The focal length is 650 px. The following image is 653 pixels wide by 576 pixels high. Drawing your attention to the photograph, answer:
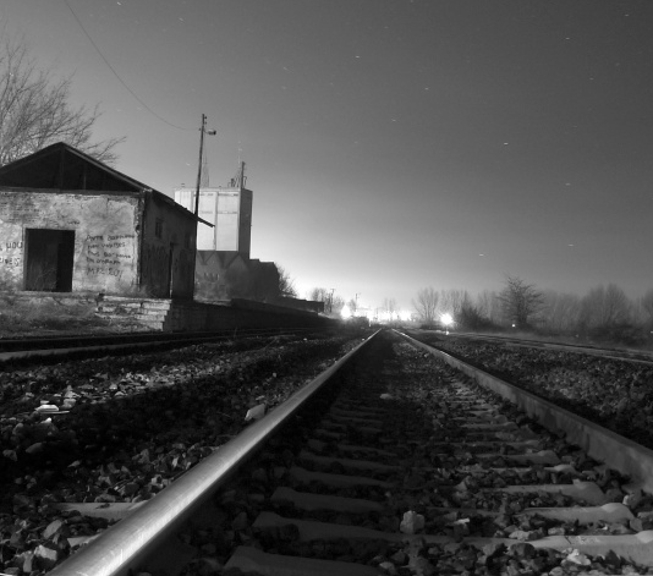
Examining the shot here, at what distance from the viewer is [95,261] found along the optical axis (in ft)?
80.7

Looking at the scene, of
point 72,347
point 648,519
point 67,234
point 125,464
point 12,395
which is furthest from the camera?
point 67,234

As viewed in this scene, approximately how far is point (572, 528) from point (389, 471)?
53.3 inches

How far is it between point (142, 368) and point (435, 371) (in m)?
5.54

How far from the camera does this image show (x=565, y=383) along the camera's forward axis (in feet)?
33.7

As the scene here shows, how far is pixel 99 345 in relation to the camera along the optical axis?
12.8 m

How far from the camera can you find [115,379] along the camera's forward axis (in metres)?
8.28

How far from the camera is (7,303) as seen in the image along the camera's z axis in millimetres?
21643

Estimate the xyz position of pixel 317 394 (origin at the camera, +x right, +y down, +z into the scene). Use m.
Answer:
(-0.09, 1.12, 6.88)

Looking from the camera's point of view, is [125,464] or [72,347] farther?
[72,347]

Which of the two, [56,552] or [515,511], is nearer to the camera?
[56,552]

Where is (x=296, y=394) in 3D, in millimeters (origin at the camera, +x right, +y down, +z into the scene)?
(-294, 1047, 6450)

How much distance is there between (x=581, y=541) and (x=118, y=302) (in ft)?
70.4

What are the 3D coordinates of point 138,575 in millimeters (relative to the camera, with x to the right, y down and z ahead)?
(-551, 843, 1948)

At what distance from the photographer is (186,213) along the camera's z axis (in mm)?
30441

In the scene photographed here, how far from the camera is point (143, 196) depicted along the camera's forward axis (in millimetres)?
25037

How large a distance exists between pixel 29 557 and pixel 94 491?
1162mm

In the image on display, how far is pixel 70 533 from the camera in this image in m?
2.61

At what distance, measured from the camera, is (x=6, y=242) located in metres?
23.9

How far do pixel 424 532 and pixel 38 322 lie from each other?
66.7 ft

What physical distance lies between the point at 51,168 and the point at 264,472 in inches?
985

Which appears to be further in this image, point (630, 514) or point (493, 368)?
point (493, 368)

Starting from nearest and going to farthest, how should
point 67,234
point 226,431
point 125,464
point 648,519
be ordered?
point 648,519, point 125,464, point 226,431, point 67,234
